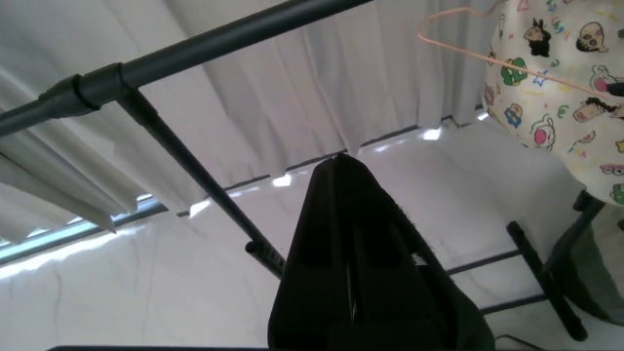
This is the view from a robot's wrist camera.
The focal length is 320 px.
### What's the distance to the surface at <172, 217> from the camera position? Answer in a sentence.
The surface at <172, 217> lies at roughly 5.7 feet from the camera.

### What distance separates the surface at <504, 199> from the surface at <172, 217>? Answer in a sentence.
The direct distance between the surface at <504, 199> and the surface at <172, 217> works out to 5.3 feet.

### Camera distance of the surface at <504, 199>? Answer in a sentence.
In camera coordinates, the surface at <504, 199> has a depth of 4.3 feet.

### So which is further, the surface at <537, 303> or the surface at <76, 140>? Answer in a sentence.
When the surface at <537, 303> and the surface at <76, 140> are compared by camera distance, the farther is the surface at <76, 140>.

